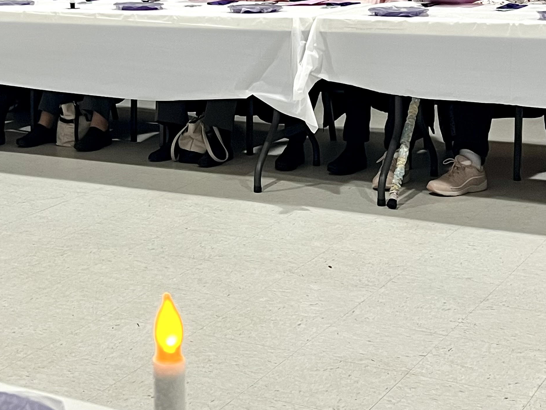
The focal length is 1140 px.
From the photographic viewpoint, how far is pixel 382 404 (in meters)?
2.20

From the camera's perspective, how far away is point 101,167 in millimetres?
4256

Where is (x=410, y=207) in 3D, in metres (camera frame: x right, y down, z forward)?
(0.43, 0.01, 3.68)

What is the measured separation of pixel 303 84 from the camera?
11.8ft

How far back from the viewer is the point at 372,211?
11.9ft

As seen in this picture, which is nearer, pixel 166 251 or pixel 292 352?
pixel 292 352

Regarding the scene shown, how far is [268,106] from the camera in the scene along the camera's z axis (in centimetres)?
454

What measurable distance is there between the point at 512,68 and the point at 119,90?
1348 millimetres

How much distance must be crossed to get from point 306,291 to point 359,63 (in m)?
1.00

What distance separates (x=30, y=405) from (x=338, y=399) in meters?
1.35

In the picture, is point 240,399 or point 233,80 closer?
point 240,399

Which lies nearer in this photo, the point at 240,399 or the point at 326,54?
the point at 240,399

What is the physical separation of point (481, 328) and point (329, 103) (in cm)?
184

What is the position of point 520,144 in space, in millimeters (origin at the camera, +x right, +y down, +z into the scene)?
(842, -210, 3982)

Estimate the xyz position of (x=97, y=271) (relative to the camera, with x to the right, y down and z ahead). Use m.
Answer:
(-0.46, 0.18, 2.99)

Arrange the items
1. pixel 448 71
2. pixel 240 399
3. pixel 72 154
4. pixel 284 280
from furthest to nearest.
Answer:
pixel 72 154, pixel 448 71, pixel 284 280, pixel 240 399

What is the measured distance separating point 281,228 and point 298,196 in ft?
1.30

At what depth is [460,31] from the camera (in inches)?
134

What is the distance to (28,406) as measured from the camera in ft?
3.02

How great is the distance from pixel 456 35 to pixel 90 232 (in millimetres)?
1232

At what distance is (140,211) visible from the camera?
3.62 metres

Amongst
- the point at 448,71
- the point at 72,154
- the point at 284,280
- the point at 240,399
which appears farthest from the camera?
the point at 72,154

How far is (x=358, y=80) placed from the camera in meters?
3.61
